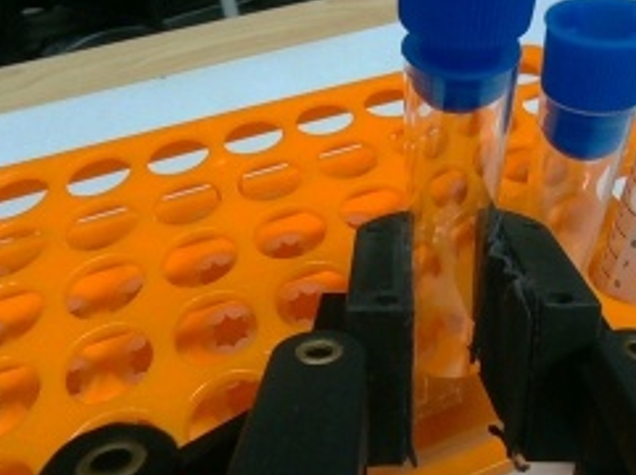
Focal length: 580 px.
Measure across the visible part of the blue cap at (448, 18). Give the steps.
True span: about 1.2 cm
Edges: (402, 18), (529, 18)
Span in pixels = 529 - 402 = 127 px
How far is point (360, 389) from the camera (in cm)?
6.4
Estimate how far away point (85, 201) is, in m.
0.16
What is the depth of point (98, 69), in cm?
34.1
